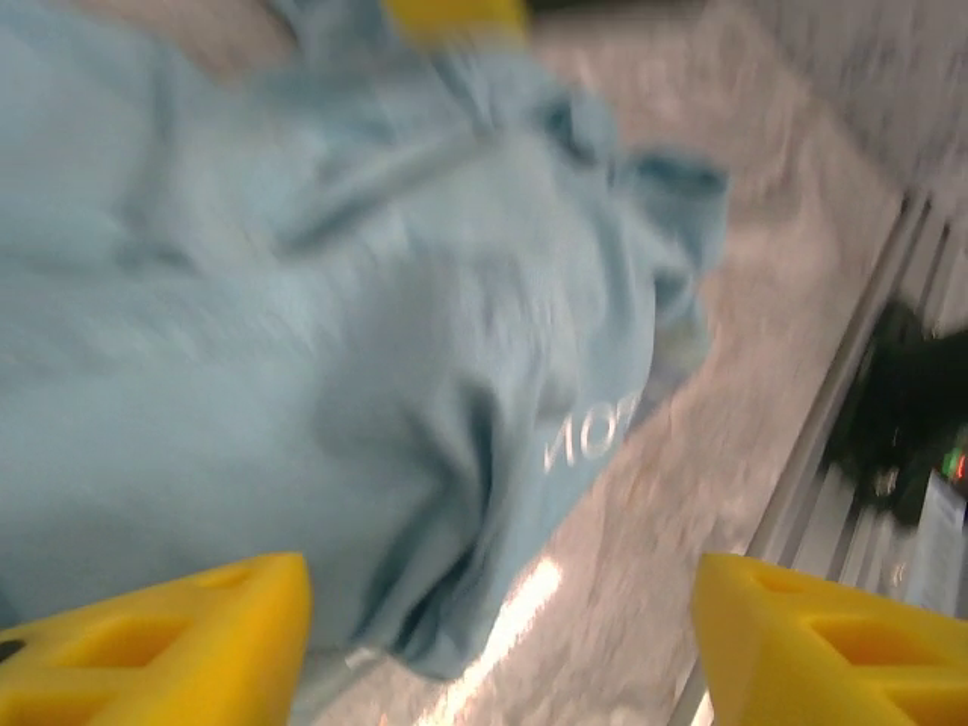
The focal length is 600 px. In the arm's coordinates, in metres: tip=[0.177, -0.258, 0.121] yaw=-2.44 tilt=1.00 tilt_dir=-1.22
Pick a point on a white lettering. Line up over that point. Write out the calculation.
White lettering: at (587, 436)
Where the gripper would land: (371, 614)
Error right in the picture: about 0.072 m
Error up in the picture: about 0.061 m
Picture right, in the arm's axes = (cos(yaw), sin(yaw)) = (cos(-2.44), sin(-2.44)) = (-0.764, -0.645)
Picture up, in the arm's axes = (-sin(yaw), cos(yaw)) = (0.645, -0.764)
Move = error right * picture right + error up * picture up = 0.072 * (-0.764, -0.645) + 0.061 * (0.645, -0.764) = (-0.016, -0.093) m
Goal = tip + move = (0.177, -0.258) + (-0.016, -0.093) = (0.161, -0.351) m
Length of the move = sqrt((-0.016)^2 + (-0.093)^2) = 0.094 m
Lined up before moving (within 0.02 m)? 0.094 >= 0.02, so no
